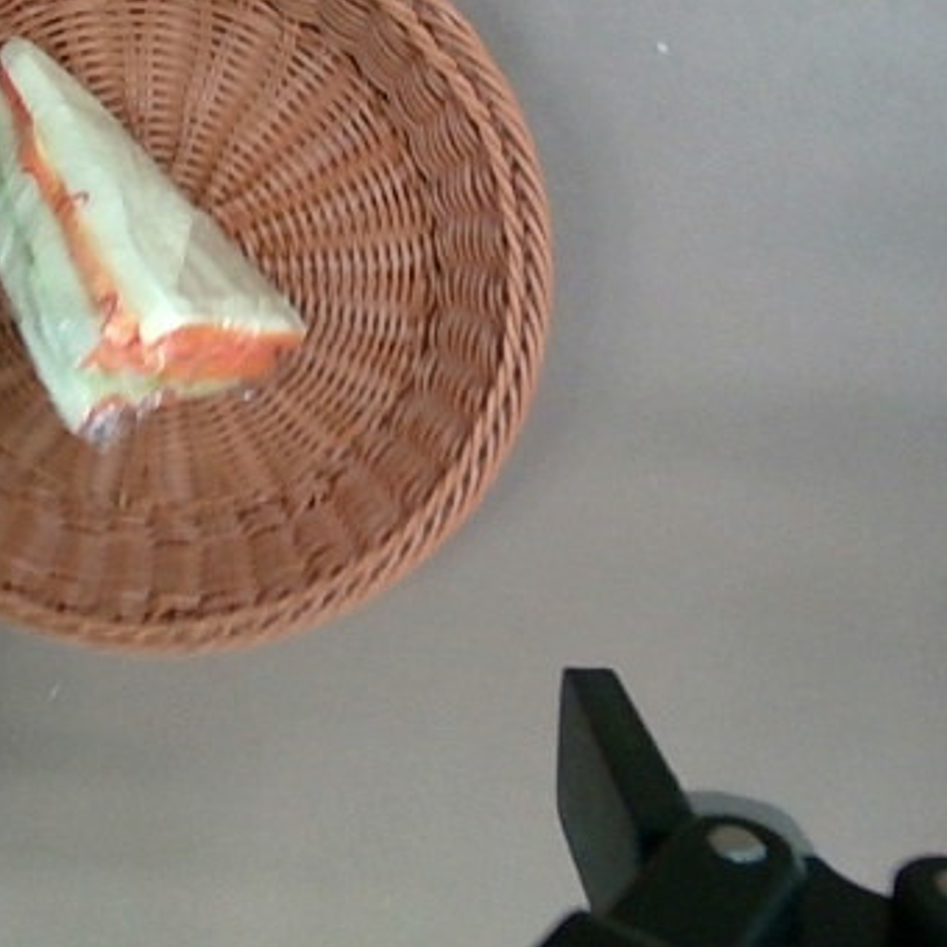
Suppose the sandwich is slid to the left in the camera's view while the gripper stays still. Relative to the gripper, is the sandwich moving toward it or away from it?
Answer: away from it
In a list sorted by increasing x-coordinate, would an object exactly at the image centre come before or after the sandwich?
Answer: after
